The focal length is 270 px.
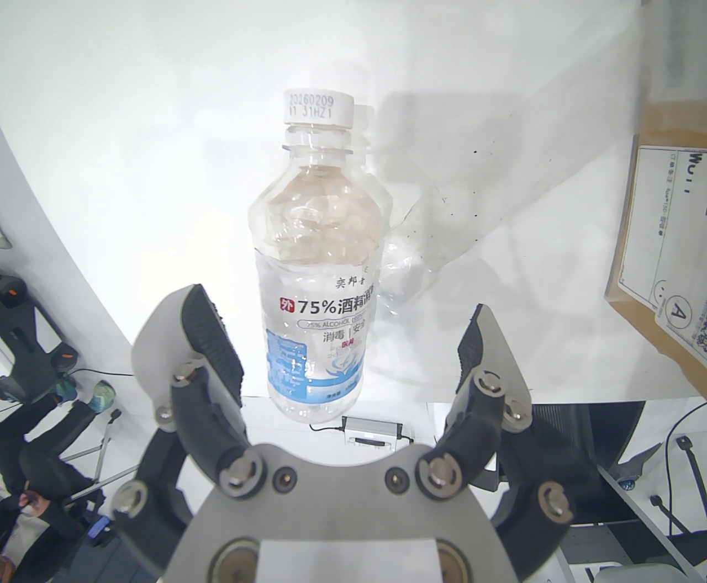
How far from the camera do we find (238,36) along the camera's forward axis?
0.397 feet

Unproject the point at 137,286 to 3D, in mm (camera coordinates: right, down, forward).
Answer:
(-177, -6, 221)

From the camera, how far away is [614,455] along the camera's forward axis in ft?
1.933

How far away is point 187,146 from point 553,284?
238 millimetres

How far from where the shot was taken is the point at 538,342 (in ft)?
0.594

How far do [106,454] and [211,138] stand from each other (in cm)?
289.3

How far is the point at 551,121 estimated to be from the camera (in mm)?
118

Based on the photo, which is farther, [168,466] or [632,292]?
[632,292]

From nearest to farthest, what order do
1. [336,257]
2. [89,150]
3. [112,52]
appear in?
[336,257] → [112,52] → [89,150]

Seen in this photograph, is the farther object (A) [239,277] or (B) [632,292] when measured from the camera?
(A) [239,277]

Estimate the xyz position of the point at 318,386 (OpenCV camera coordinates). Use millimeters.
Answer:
(-12, 47, 133)

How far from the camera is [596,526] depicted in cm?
55.4

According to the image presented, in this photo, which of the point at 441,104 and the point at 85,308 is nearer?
the point at 441,104

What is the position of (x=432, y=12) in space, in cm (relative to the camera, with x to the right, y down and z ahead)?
(3.9, -12.2, 10.5)

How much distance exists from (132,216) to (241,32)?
0.142 m

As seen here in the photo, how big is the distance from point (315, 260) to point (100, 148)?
0.177 m

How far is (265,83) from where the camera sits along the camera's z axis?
0.130 metres

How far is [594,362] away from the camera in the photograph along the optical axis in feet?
0.598

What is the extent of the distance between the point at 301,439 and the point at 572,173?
4.993 ft

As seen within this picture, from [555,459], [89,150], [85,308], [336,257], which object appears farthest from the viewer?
[85,308]

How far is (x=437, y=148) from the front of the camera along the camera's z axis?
0.133 metres

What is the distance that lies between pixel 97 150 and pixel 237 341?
0.558ft

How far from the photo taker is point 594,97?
10.9 centimetres
